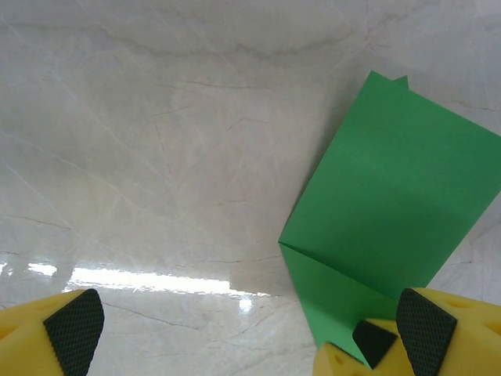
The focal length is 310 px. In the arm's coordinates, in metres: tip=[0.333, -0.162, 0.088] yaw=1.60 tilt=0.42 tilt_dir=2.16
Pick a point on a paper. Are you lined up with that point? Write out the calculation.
Paper: pixel (392, 203)
Where the gripper would land: (198, 228)
Offset right in the picture: about 0.103 m
Offset up in the picture: about 0.008 m
Picture right, in the arm's axes = (cos(yaw), sin(yaw)) = (cos(1.60), sin(1.60)) = (-0.029, 1.000)
Picture up, in the arm's axes = (-sin(yaw), cos(yaw)) = (-1.000, -0.029)
Move = offset right * picture right + offset up * picture up = 0.103 * (-0.029, 1.000) + 0.008 * (-1.000, -0.029) = (-0.011, 0.103) m
New position = tip + move = (0.333, -0.162) + (-0.011, 0.103) = (0.322, -0.059) m
Distance to move = sqrt((-0.011)^2 + 0.103^2) = 0.104 m
Lined up (within 0.02 m)? 0.104 >= 0.02, so no
